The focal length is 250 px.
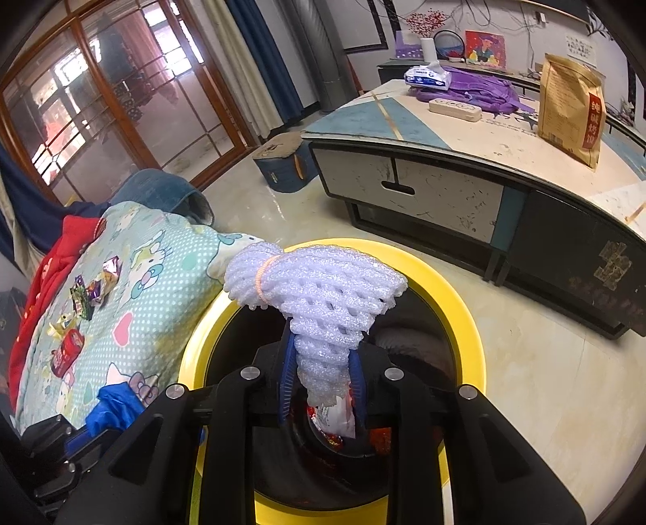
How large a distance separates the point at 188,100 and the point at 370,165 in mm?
1796

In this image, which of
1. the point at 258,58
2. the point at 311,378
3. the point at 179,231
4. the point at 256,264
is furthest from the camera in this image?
the point at 258,58

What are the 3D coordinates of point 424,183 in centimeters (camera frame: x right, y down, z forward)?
(26.1, -20.6, 56.6)

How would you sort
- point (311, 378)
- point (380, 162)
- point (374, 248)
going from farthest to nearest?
point (380, 162) → point (374, 248) → point (311, 378)

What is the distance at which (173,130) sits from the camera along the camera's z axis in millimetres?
1496

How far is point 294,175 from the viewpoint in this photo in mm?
1212

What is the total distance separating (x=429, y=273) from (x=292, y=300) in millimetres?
135

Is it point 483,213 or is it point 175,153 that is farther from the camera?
point 175,153

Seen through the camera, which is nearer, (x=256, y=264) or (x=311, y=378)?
(x=311, y=378)

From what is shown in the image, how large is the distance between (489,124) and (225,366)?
0.771 m

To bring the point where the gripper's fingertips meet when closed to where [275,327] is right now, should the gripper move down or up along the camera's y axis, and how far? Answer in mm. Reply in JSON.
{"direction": "down", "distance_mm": 36}

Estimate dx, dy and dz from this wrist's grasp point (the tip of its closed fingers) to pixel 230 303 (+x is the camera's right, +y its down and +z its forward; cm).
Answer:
(-9.7, 0.4, 12.0)

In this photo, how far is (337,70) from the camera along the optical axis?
1.629 metres

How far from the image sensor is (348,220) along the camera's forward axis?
1.029m

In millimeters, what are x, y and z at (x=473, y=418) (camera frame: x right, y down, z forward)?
(44, 44, 52)

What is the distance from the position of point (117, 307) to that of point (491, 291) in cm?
87.9

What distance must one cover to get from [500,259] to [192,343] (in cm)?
74.1

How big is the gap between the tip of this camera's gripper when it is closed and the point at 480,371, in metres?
0.113

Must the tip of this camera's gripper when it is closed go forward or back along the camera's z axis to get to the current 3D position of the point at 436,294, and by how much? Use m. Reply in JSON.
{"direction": "forward", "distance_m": 0.053}

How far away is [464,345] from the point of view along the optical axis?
150 mm

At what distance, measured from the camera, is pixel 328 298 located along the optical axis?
0.096m

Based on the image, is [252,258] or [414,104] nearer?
[252,258]

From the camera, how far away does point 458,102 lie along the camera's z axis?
521 millimetres

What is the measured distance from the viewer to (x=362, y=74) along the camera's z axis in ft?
5.808

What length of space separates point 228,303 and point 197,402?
0.630 feet

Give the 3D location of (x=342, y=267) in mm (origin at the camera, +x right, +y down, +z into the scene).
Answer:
(9, 1, 102)

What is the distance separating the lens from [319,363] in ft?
0.304
